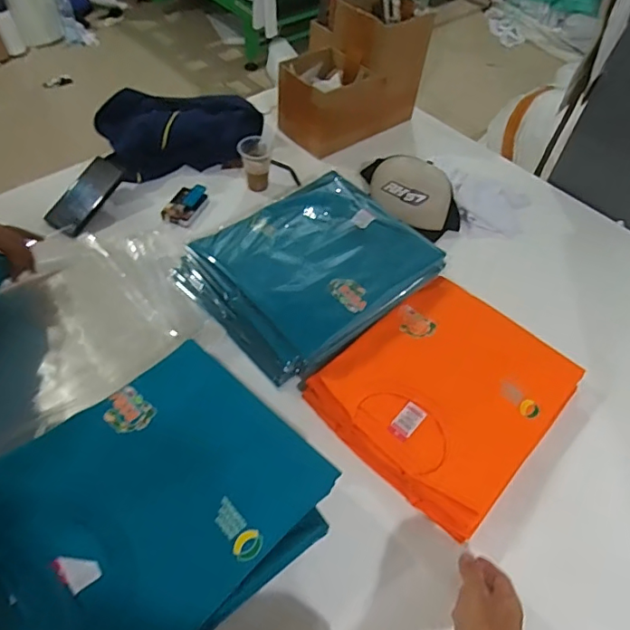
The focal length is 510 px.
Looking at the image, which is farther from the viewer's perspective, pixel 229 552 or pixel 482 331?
pixel 482 331

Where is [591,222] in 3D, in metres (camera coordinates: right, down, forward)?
(0.559, -0.187, 1.024)

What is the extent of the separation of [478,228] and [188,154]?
0.613 meters

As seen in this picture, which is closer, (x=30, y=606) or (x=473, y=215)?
(x=30, y=606)

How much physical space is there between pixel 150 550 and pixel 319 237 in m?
0.514

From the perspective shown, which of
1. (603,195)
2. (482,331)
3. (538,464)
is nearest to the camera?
(538,464)

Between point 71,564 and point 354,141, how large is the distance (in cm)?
94.9

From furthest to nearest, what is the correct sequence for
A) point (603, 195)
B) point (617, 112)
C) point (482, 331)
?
1. point (603, 195)
2. point (617, 112)
3. point (482, 331)

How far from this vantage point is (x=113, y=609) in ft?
1.675

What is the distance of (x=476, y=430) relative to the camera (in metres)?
0.693

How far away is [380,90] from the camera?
108.2cm

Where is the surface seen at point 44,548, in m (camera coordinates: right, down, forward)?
(-0.282, 0.244, 0.529)

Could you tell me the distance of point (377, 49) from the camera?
3.335ft

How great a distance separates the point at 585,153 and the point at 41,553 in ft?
3.705

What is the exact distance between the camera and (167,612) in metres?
0.514

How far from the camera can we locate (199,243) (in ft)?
2.607

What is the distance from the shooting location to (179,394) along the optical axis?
2.078ft

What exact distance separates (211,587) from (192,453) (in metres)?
0.142

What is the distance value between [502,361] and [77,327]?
0.657 meters

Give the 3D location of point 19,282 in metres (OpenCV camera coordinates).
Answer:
(-0.480, -0.052, 0.824)

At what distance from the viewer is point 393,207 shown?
3.146 ft

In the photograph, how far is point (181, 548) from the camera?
1.763 feet
